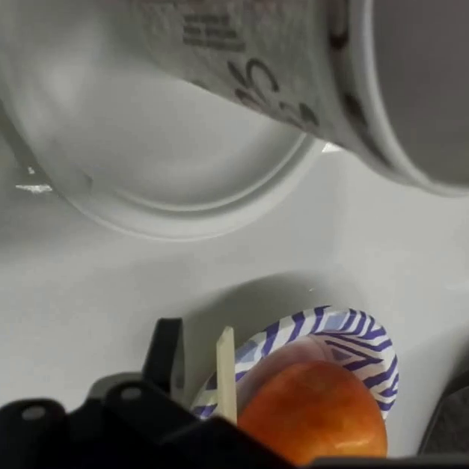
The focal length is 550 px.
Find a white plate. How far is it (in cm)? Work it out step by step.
Position in the image: (170, 163)
Edge pixels: (63, 195), (155, 66)
Size in the image = √((155 − 63)² + (195 − 66)²) = 158 px
Actual size ≈ 5.7 cm
Depth = focal length × actual size / size in the image = 550 × 5.7 / 158 = 19.8 cm
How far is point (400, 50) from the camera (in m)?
0.166
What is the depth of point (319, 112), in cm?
11.5
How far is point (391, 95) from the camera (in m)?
0.159
